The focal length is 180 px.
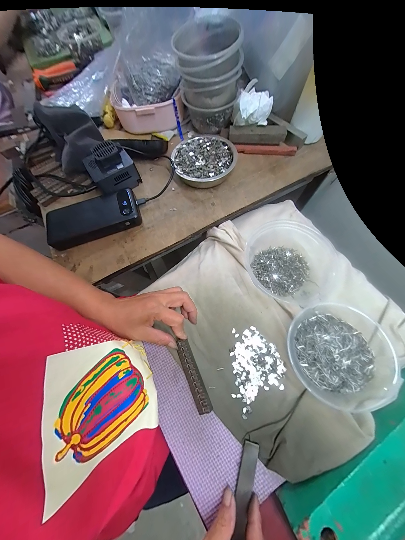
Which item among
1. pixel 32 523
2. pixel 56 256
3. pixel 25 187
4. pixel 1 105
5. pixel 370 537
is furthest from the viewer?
pixel 1 105

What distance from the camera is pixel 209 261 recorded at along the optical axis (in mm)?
321

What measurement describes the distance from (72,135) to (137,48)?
205 millimetres

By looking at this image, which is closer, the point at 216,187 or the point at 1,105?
the point at 216,187

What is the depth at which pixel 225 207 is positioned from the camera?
32.7 centimetres

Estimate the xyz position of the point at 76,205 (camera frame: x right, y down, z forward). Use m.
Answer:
(-0.227, -0.117, 0.321)

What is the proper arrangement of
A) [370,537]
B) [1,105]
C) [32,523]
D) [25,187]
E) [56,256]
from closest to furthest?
[32,523], [370,537], [56,256], [25,187], [1,105]

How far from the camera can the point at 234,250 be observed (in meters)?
0.321

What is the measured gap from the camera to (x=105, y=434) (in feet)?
0.604

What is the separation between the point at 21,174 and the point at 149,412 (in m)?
0.498

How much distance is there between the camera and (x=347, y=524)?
0.169 m

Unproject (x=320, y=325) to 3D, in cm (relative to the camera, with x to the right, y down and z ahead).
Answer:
(16.8, 7.9, 25.2)

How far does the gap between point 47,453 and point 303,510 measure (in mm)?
247

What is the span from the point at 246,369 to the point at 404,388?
7.60 inches

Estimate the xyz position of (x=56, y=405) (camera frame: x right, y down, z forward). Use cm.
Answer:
(-12.2, 11.4, 14.9)

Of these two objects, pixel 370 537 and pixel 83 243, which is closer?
pixel 370 537

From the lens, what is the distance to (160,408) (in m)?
0.247

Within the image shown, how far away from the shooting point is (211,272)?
311mm

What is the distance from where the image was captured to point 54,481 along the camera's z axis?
0.448 ft

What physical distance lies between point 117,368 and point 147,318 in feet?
0.205

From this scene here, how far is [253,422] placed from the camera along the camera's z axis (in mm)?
233

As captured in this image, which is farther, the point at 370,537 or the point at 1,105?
the point at 1,105

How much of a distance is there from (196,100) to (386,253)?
1.792ft
